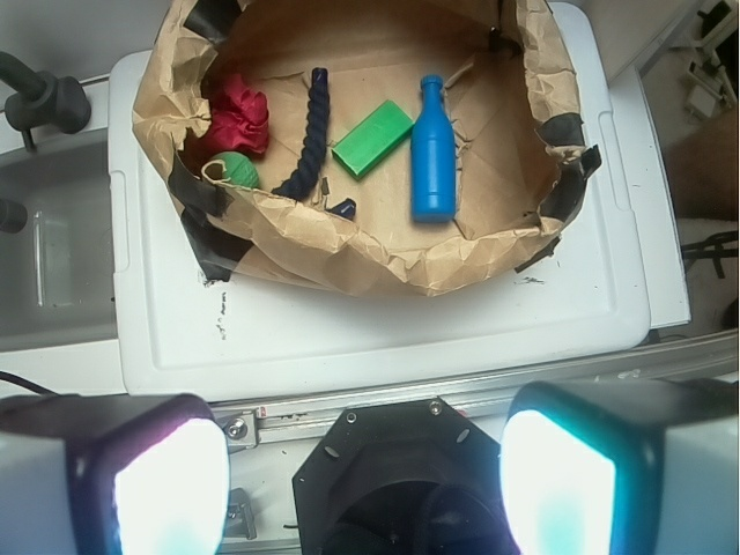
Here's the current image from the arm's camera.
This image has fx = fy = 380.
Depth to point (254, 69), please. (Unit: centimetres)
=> I'd say 29.7 cm.
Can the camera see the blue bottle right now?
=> Yes
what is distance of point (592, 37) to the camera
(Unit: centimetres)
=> About 29.4 cm from the camera.
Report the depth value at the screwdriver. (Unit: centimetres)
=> I can't see the screwdriver here.
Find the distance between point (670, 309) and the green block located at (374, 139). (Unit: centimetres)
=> It's about 26.6 cm.
